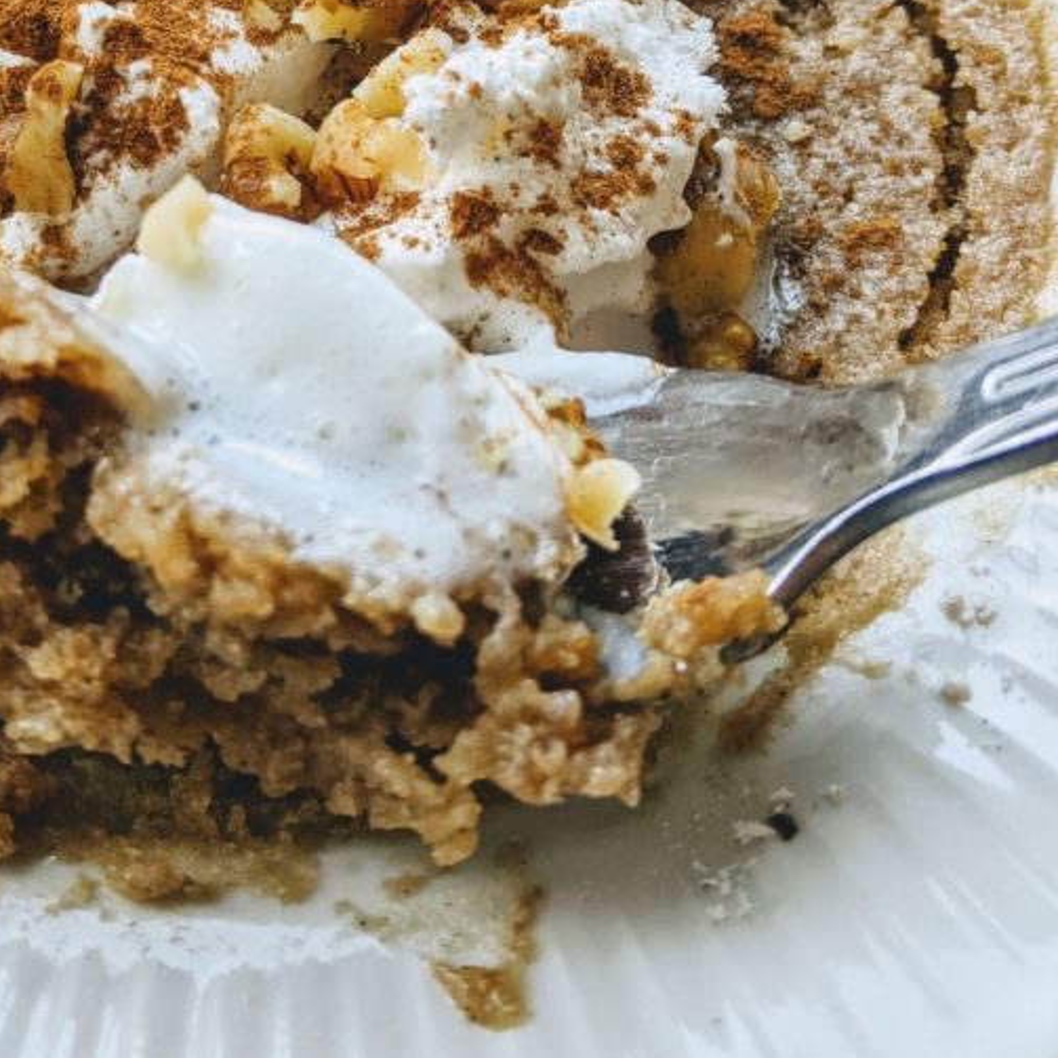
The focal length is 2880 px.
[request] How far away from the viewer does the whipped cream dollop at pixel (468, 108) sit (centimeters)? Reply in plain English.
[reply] 28.1 cm, roughly.
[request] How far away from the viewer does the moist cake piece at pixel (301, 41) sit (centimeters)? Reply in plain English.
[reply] 29.4 cm, roughly.
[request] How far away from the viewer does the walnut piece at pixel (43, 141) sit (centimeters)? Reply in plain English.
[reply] 28.2 cm, roughly.
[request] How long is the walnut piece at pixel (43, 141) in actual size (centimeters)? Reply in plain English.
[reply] It's 1.5 cm long.
